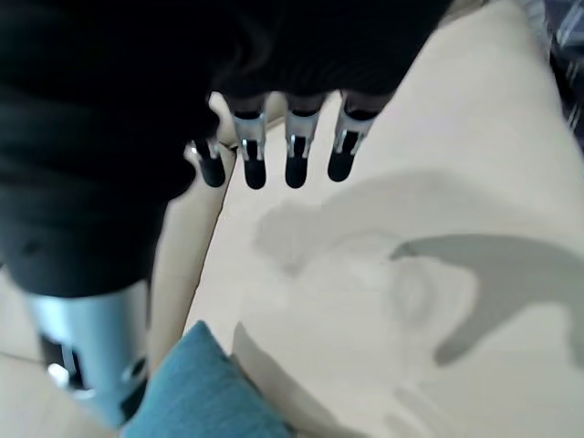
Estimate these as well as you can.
What's the depth of the spot at (29, 197) in this frame?
A. 102 mm
B. 49 mm
C. 23 mm
Answer: B.
How far is the spot at (330, 68) to the spot at (388, 97)?
A. 26 mm
B. 48 mm
C. 15 mm
D. 8 mm
Answer: A.
depth of the spot at (388, 97)
A. 182 mm
B. 86 mm
Answer: B.
Depth estimate for the spot at (435, 15), please.
A. 63 mm
B. 102 mm
C. 39 mm
Answer: A.
Estimate how far the spot at (435, 15) lies from the spot at (110, 375) in the physical scene.
A. 109 mm
B. 49 mm
C. 73 mm
D. 162 mm
Answer: A.
Straight-line distance, the spot at (184, 155) to the spot at (29, 197)?
A. 28 mm
B. 10 mm
C. 6 mm
D. 17 mm
Answer: A.
Distance of the spot at (184, 155) from the lens?
A. 121 mm
B. 62 mm
C. 236 mm
Answer: B.
